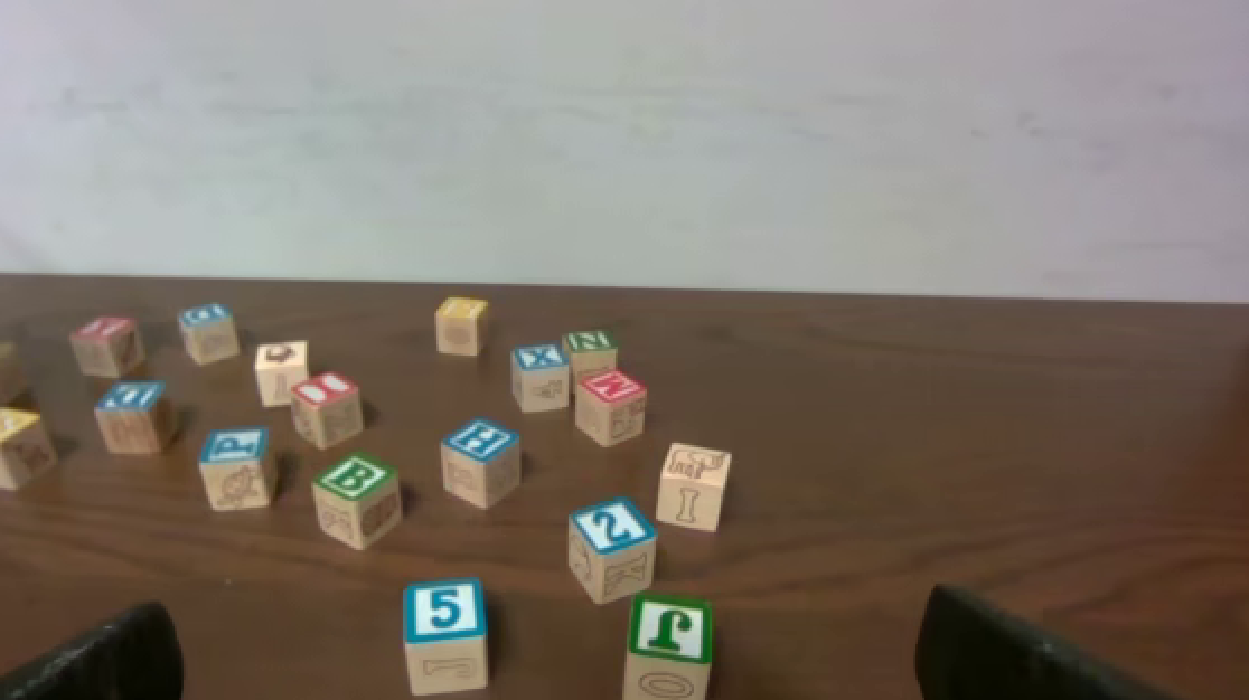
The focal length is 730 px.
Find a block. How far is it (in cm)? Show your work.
Location: (444, 607)
Edge pixels: (444, 581), (448, 693)
Span in pixels = √((448 - 444)² + (693 - 581)²) = 112 px
Real span ≈ 4.2 cm
Depth = focal length · real span / span in pixels = 730 · 4.2 / 112 = 27.4 cm
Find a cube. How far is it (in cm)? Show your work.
Location: (668, 636)
Edge pixels: (627, 649), (711, 659)
Span in pixels = √((711 - 627)² + (659 - 649)²) = 85 px
Real span ≈ 3.0 cm
Depth = focal length · real span / span in pixels = 730 · 3.0 / 85 = 25.8 cm
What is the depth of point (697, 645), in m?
0.26
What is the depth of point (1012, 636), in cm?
7.7
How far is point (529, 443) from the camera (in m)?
0.42
